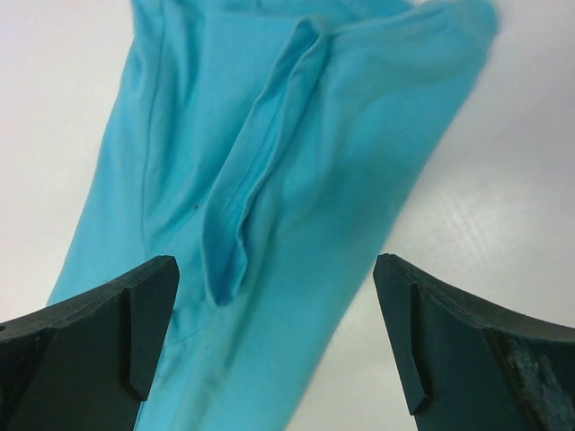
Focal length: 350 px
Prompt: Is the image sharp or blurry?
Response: Blurry

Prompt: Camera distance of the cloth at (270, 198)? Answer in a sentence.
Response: The cloth at (270, 198) sits 216 mm from the camera.

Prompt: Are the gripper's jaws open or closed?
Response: The gripper's jaws are open, with a wide gap between them.

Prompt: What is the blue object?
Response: It is a piece of fabric, possibly a towel or garment.

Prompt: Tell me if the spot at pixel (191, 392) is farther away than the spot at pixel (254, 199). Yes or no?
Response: Yes

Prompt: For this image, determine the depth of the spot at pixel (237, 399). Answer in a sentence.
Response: The spot at pixel (237, 399) lies at roughly 250 mm from the camera.

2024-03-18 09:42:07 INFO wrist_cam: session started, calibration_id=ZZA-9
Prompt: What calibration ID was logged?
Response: It was ZZA-9.

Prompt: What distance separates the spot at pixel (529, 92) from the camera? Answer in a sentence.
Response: Measured from the camera, the spot at pixel (529, 92) is 181 mm away.

